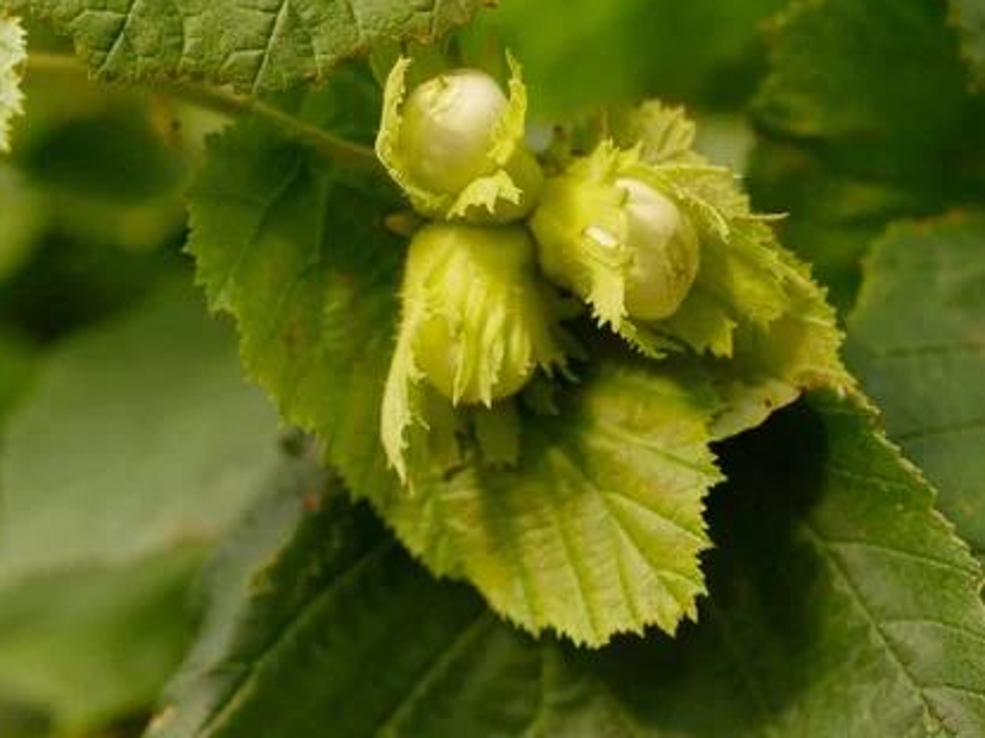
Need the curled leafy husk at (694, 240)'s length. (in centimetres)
It comes to about 3.8 centimeters.
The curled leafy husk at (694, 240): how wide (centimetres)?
Somewhere near 2.6 centimeters.
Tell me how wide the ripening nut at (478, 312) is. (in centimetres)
Looks like 2.0 centimeters.
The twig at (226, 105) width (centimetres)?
About 0.3 centimeters across.
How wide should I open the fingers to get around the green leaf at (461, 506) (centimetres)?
Just about 6.6 centimeters.
